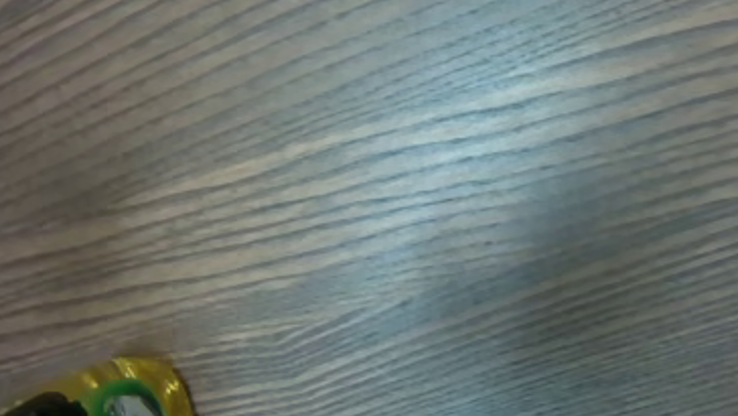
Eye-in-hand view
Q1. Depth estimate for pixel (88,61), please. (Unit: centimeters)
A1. It's roughly 29.4 cm from the lens.

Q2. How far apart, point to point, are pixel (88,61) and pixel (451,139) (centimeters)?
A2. Looks like 16.2 cm.

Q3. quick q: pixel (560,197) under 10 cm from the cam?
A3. no

